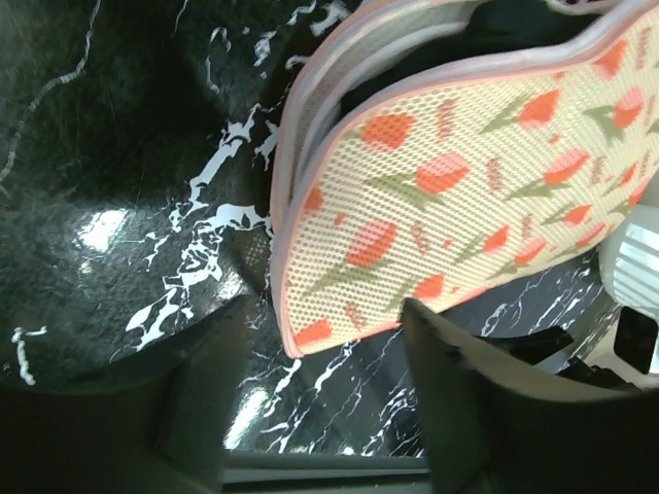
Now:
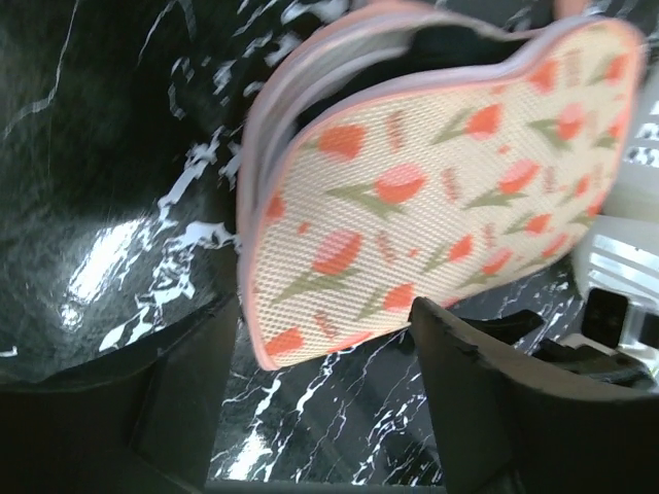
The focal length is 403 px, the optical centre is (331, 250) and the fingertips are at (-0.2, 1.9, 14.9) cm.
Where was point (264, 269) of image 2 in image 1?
[298, 262]
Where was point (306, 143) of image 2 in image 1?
[350, 131]
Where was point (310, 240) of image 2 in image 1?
[345, 231]
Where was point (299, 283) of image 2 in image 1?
[331, 275]
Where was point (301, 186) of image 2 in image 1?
[340, 177]
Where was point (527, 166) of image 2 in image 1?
[576, 156]
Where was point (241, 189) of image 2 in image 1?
[276, 173]
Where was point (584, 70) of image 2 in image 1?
[652, 51]
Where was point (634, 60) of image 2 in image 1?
out of view
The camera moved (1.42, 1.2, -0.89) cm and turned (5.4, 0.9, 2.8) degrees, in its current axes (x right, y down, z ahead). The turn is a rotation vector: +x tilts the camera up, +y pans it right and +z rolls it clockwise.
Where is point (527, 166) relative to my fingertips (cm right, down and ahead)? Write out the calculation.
Match in image 1: (576, 156)
Lens distortion: small
Corrected for the turn = (576, 156) rotated by (-5.4, -0.9, -2.8) degrees = (559, 185)
Parallax in x = 559 - 527 = 32 px
Pixels from centre = 559 - 331 = 228 px
Depth = (focal length * move right - pixels from centre * move ahead) / parallax = (403 * 1.42 - 228 * (-0.89)) / 32 = (572.26 - (-202.92)) / 32 = 775.18 / 32 = 24.2 cm
Right of the camera = (x - centre x) * depth / focal length = (527 - 331) * 24.2 / 403 = 11.8 cm
Down from the camera = (y - centre y) * depth / focal length = (166 - 250) * 24.2 / 403 = -5.0 cm
Offset = (right, down, depth) - fingertips = (11.8, -5.0, 24.2) - (-0.2, 1.9, 14.9) = (12.0, -6.9, 9.3) cm
Between the fingers? no
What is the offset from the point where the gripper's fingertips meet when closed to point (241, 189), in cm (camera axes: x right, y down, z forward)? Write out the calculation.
Match in image 1: (276, 173)
Lens distortion: small
Corrected for the turn = (276, 173) rotated by (-5.4, -0.9, -2.8) degrees = (268, 215)
Parallax in x = 268 - 241 = 27 px
Pixels from centre = 268 - 331 = -63 px
Depth = (focal length * move right - pixels from centre * move ahead) / parallax = (403 * 1.42 - (-63) * (-0.89)) / 27 = (572.26 - 56.07) / 27 = 516.19 / 27 = 19.1 cm
Right of the camera = (x - centre x) * depth / focal length = (241 - 331) * 19.1 / 403 = -4.3 cm
Down from the camera = (y - centre y) * depth / focal length = (189 - 250) * 19.1 / 403 = -2.9 cm
Offset = (right, down, depth) - fingertips = (-4.3, -2.9, 19.1) - (-0.2, 1.9, 14.9) = (-4.1, -4.8, 4.2) cm
Between the fingers? no
